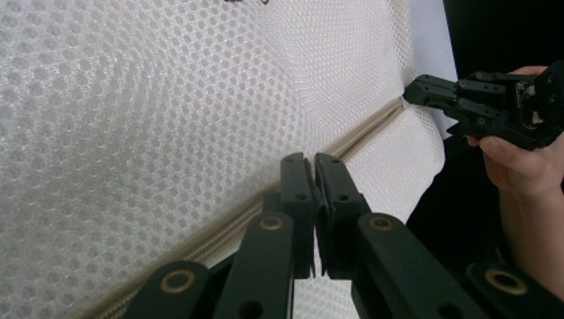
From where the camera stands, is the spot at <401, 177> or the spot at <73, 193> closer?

The spot at <73, 193>

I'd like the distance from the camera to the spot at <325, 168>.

9.8 centimetres

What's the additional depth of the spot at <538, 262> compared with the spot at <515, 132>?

10.0 centimetres

